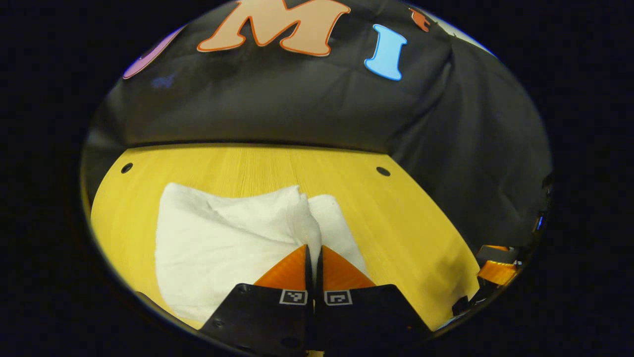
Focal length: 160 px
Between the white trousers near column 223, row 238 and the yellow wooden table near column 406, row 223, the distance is 38 centimeters.
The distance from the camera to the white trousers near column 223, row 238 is 18 centimeters.
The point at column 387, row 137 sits 55 centimeters from the camera.
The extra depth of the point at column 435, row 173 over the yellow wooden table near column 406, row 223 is 21 centimeters.
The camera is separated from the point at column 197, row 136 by 35 centimeters.
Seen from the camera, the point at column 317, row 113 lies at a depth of 42 centimeters.
